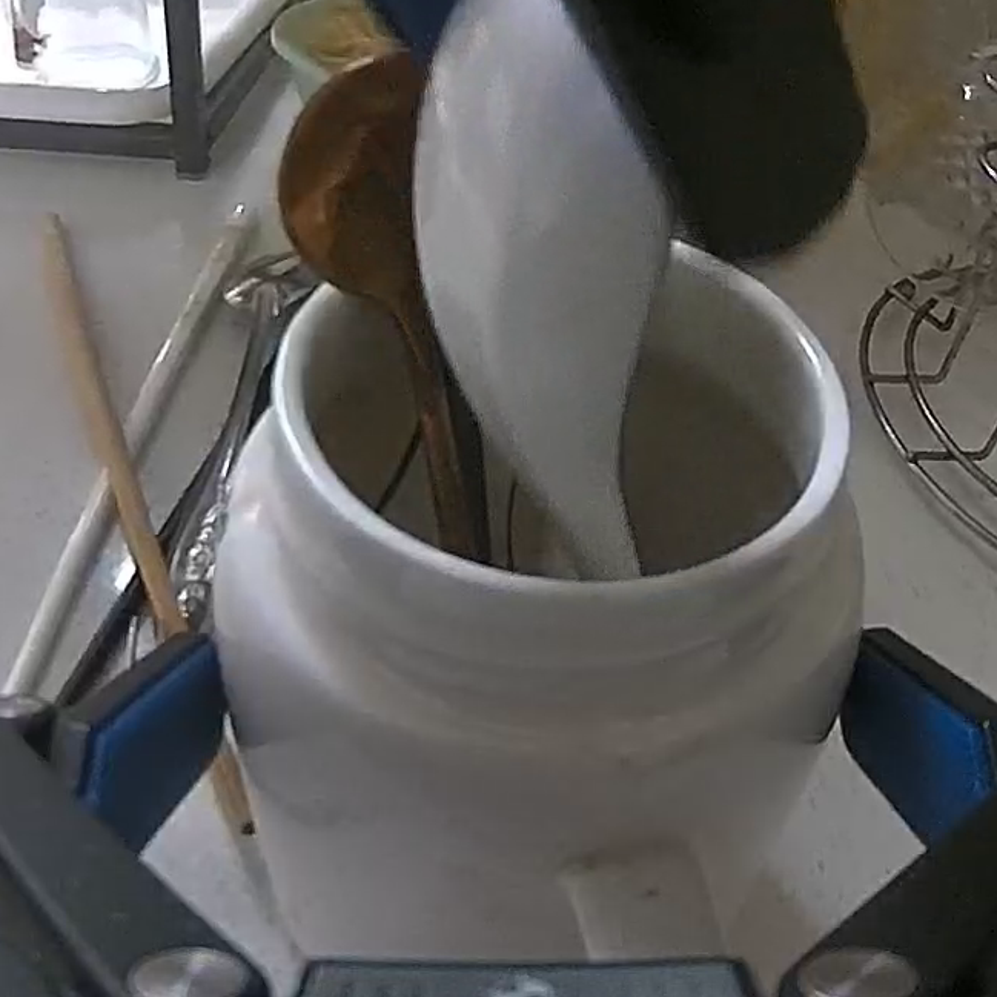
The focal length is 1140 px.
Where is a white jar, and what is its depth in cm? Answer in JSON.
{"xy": [487, 762], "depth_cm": 9.9}
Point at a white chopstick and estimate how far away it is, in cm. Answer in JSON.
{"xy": [231, 243], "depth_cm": 35.6}
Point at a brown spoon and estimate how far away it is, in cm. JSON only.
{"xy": [351, 146], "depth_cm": 11.8}
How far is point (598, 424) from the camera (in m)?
0.104
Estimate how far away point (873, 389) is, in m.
0.328
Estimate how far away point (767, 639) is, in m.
0.104
